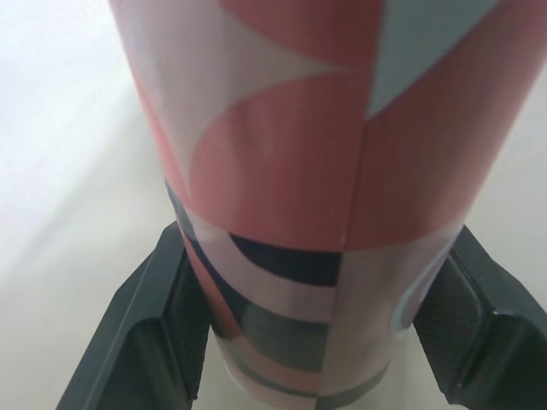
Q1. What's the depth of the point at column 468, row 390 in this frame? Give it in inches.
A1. Roughly 2.5 inches from the viewpoint.

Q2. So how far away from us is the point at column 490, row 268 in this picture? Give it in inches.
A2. The camera is 2.4 inches from the point at column 490, row 268.

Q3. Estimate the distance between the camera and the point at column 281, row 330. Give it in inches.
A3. Roughly 2.3 inches.

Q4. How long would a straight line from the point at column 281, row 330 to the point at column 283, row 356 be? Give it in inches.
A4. Roughly 0.3 inches in a straight line.

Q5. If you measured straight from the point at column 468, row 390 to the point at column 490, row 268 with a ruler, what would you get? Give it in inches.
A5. Close to 0.9 inches.

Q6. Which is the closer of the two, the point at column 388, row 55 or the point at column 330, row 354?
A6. The point at column 388, row 55 is nearer the lens.

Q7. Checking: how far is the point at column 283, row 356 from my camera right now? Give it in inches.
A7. I'd estimate 2.5 inches.

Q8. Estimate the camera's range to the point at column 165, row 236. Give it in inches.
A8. Depth: 2.8 inches.

